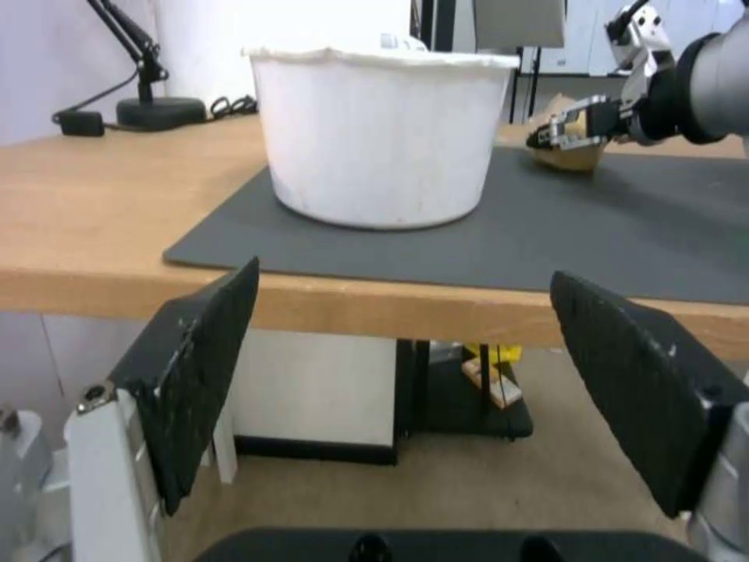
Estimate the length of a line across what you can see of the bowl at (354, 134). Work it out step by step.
Actual size ~ 18.8 cm
Edge pixels: (265, 138), (496, 129)
Size in the image = sqrt((496 - 265)**2 + (138 - 129)**2) = 231 px
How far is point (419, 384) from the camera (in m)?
1.224
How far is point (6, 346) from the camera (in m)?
0.990
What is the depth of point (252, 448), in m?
1.157
